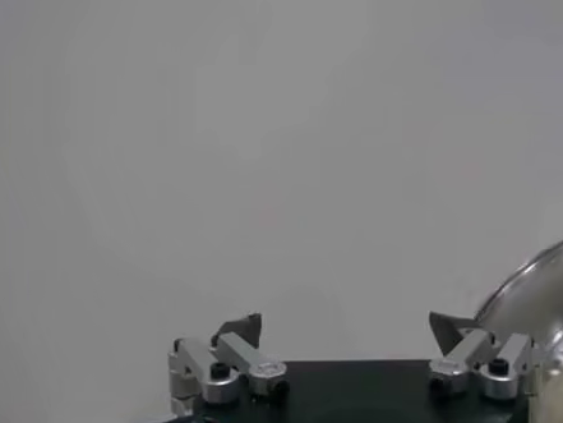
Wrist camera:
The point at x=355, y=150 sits 23 in from the camera.
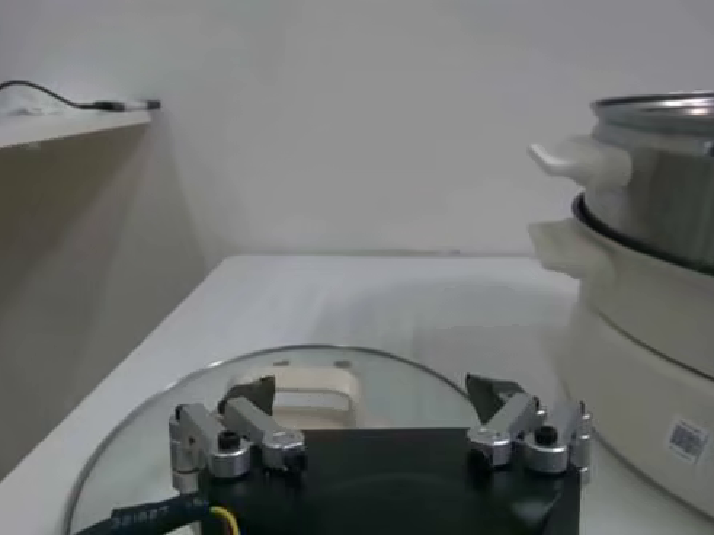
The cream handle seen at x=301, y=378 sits 12 in from the camera.
